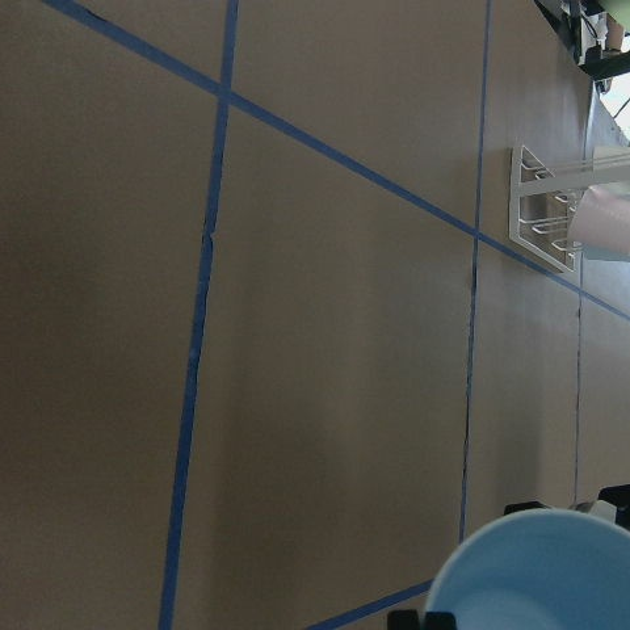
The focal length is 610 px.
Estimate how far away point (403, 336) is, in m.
0.61
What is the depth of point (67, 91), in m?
0.34
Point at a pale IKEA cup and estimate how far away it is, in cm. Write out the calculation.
Pixel: (607, 222)
Opposite edges: (598, 247), (622, 198)
Apparent span = sqrt((622 - 598)^2 + (247 - 198)^2) = 55 px
Physical span: about 6.7 cm
Depth = focal length * physical span / apparent span = 610 * 6.7 / 55 = 74.3 cm
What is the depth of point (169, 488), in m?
0.39
